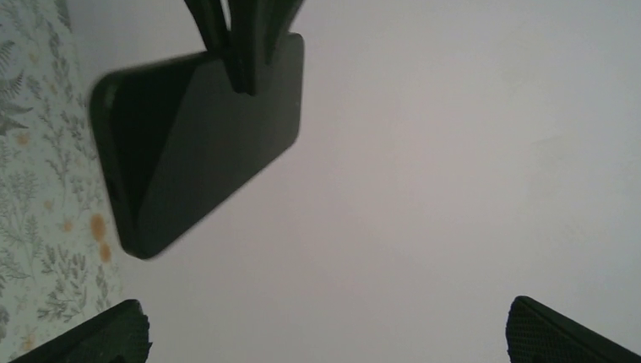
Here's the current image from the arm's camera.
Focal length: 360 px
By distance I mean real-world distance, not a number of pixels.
- how far apart point x=73, y=32 and point x=312, y=232
- 45.5 cm
- From the camera, how far is point x=115, y=197?
- 12.0 cm
- So how far away from us is point x=359, y=58 in this picture?
- 54.6 cm
- farther from camera: point x=26, y=278 or point x=339, y=5?
- point x=339, y=5
- please estimate depth for point x=312, y=232
- 56.8 cm
- How far does point x=115, y=197 sit from point x=339, y=5?
- 50.4 cm
- Tell me how far into the scene point x=348, y=148 sits, measured from the camera.
- 55.7 cm
- In three-dimensional space, how far apart are point x=26, y=278 and point x=359, y=58?
- 49.5 cm
